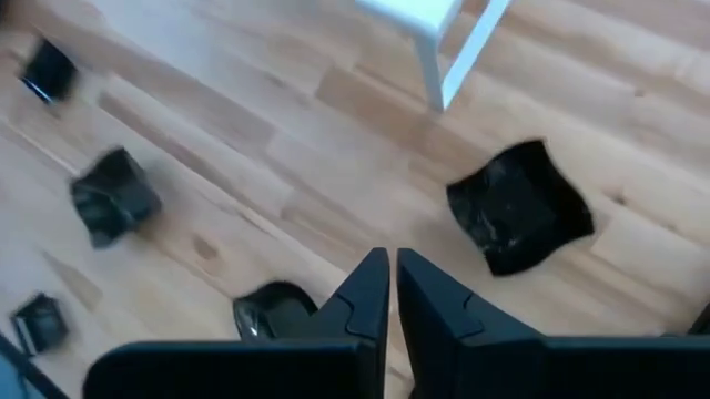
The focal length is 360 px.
the wavy square plate seen at x=518, y=207 distance to camera: 27.9 cm
the spot at pixel x=442, y=137 distance from lens: 32.9 cm
camera-to-spot at pixel x=658, y=245 distance: 28.4 cm
the spot at pixel x=610, y=27–the wavy square plate seen at x=518, y=207 distance: 17.5 cm
the spot at pixel x=266, y=282 depth: 36.4 cm
the spot at pixel x=610, y=27 depth value: 29.8 cm
